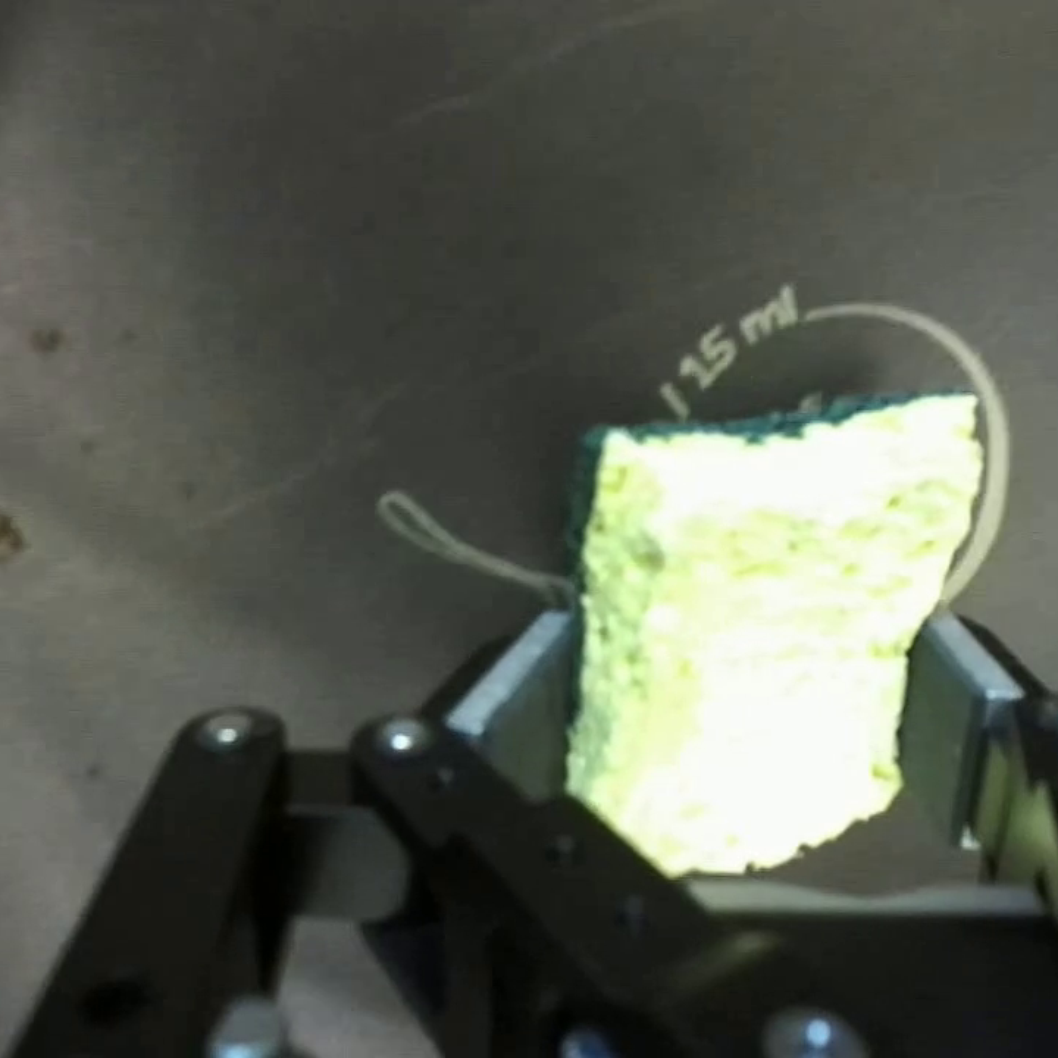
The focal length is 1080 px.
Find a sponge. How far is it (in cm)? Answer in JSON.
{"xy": [785, 506], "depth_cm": 13.3}
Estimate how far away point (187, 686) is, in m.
0.153
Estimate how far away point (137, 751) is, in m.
0.156
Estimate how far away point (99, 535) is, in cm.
14.2
